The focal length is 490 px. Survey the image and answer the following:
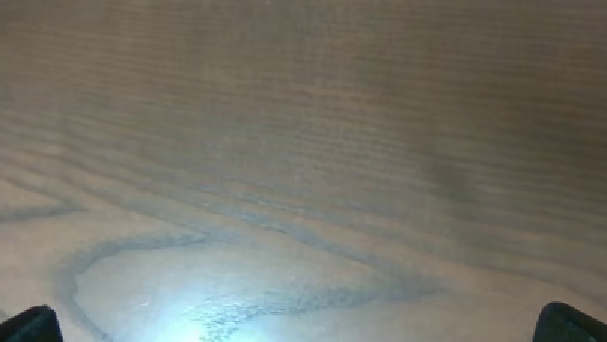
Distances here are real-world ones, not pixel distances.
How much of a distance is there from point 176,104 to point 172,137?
1.9 centimetres

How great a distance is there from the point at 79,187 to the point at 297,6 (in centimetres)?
15.9

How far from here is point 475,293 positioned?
222 millimetres

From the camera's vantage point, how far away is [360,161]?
9.51 inches

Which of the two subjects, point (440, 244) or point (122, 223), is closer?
point (440, 244)

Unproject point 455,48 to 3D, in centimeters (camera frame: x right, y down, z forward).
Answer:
(7.4, -5.9, 23.8)

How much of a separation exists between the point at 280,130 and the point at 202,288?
0.298ft

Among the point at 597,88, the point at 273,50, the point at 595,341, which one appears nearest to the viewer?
the point at 595,341

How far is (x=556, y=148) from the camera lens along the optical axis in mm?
223

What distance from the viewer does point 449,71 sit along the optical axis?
0.779 feet

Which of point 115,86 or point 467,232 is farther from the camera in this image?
point 115,86

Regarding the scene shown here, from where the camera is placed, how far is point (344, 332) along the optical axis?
9.17 inches

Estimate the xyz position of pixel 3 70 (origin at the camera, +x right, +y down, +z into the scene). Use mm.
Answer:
(-188, -63, 298)

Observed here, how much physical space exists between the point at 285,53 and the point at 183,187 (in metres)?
0.090

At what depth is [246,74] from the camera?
261 millimetres

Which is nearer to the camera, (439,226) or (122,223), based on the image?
(439,226)

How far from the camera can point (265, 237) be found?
24.7cm

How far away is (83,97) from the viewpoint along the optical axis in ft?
0.927

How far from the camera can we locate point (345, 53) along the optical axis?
0.250 m

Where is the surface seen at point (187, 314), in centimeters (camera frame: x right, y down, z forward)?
(-6.0, 7.4, 25.1)

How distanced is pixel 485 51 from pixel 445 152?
5.2cm

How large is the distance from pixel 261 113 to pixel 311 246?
0.073 metres

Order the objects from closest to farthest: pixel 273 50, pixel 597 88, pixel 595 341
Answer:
pixel 595 341 → pixel 597 88 → pixel 273 50
